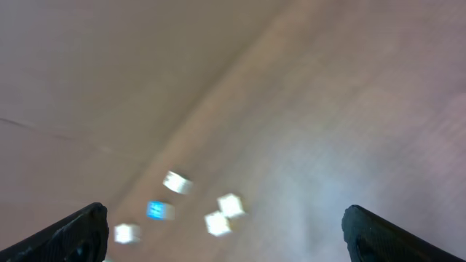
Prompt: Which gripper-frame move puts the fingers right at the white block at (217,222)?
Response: 25 millimetres left, 239 millimetres down and 228 millimetres forward

